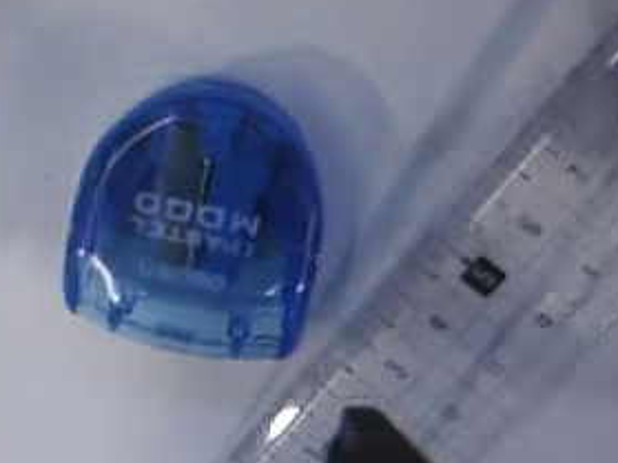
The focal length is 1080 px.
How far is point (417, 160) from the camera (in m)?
0.165
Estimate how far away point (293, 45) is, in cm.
16.4
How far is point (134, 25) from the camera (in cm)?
16.7
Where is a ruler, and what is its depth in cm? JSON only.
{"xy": [565, 240], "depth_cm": 16.2}
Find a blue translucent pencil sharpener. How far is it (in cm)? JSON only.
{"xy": [198, 213], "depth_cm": 15.2}
